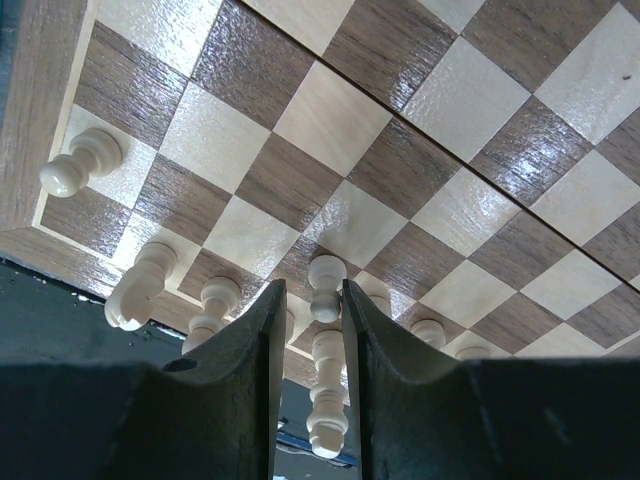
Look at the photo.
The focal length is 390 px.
- What's the additional depth of the point at (434, 254) compared with the point at (253, 448)?
- 87 mm
- How far off is the point at (170, 230) from whoever took this picture?
- 159 mm
- Tell me if the point at (451, 27) is nearer to the camera than 190 mm. (yes/no)
- Yes
- Give me the range from the camera to the point at (411, 265).
- 162 mm
